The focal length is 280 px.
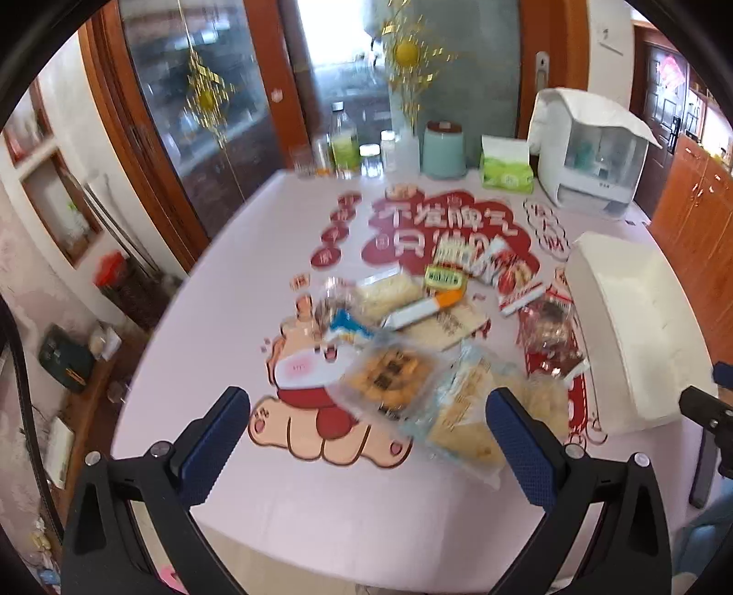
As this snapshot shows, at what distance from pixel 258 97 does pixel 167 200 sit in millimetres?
659

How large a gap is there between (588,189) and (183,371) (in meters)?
0.894

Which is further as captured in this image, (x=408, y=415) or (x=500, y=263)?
(x=500, y=263)

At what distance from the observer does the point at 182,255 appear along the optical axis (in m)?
1.177

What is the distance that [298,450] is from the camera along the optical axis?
30.0cm

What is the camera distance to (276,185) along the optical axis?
735 mm

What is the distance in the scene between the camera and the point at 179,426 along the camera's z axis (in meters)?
0.326

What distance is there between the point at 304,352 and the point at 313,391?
0.061 metres

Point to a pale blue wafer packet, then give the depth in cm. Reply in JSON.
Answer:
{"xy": [463, 412], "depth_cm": 27.1}

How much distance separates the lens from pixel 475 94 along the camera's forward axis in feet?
1.742

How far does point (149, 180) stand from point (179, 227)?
0.978 feet

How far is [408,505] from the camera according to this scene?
24.7 centimetres

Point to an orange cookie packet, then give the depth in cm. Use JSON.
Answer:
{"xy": [387, 371], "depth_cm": 30.6}

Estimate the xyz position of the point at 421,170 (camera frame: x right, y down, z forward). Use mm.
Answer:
(149, -366, 664)

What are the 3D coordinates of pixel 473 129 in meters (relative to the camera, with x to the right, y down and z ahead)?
(0.299, -0.494, 0.613)

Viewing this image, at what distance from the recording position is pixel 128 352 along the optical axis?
0.972 m

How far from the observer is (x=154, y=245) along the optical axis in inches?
44.48

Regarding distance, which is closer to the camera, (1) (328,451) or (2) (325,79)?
(1) (328,451)

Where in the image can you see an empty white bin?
(632, 321)

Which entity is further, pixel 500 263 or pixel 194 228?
pixel 194 228
